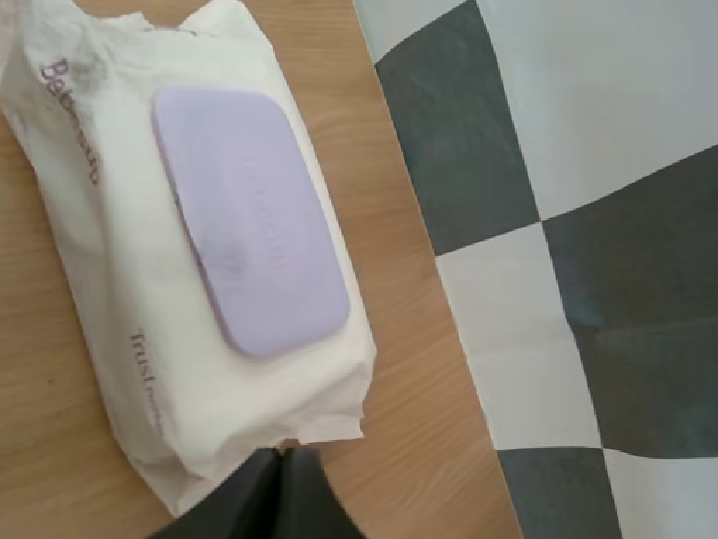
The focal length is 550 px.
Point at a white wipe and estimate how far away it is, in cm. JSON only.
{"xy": [75, 79], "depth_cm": 19.2}
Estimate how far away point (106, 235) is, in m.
0.197
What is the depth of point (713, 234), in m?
0.270
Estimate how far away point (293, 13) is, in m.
0.363
